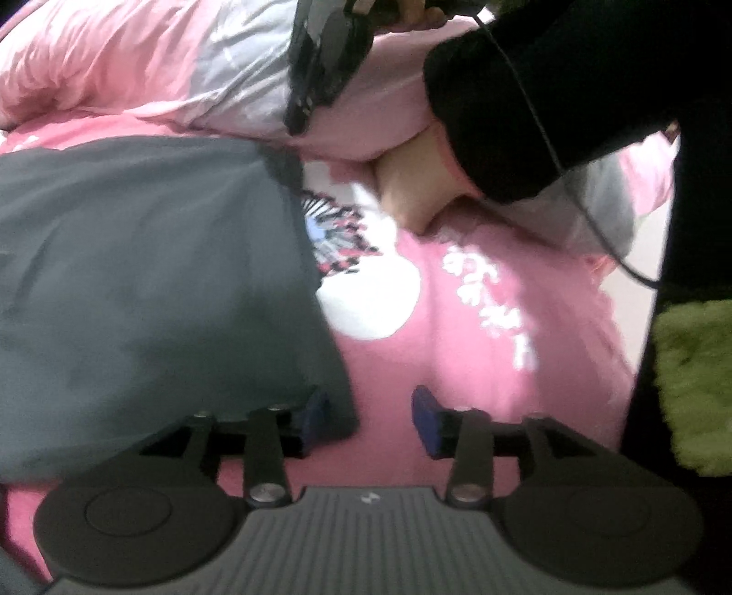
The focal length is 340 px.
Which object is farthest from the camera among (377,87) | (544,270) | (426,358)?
(544,270)

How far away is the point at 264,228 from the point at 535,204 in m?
0.274

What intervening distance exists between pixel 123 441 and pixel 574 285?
431 millimetres

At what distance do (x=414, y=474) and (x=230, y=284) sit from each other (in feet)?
0.518

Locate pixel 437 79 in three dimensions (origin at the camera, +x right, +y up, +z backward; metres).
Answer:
(0.063, 0.210, -0.247)

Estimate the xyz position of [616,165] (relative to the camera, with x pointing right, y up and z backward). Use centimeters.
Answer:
(29.9, 18.0, -30.0)

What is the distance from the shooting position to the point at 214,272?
8.08 inches

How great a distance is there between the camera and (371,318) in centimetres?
23.0

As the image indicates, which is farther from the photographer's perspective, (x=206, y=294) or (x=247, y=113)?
(x=247, y=113)

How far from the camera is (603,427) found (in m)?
0.240

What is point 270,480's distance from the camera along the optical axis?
6.5 centimetres

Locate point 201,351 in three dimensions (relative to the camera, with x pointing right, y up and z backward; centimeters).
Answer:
(-9.1, -1.9, -17.5)

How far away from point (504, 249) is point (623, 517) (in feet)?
1.088

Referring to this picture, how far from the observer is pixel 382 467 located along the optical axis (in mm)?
171

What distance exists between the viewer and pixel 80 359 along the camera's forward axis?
0.139m

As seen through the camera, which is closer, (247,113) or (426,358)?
(426,358)

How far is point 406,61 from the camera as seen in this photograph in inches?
10.08

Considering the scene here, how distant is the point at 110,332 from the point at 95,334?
0.010m

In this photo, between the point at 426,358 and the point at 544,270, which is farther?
the point at 544,270

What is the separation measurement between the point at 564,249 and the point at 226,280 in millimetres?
380

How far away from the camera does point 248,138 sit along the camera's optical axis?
319mm

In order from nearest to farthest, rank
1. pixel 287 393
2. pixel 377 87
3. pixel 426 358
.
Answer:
pixel 287 393 → pixel 426 358 → pixel 377 87

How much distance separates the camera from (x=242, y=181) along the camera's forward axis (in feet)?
0.854
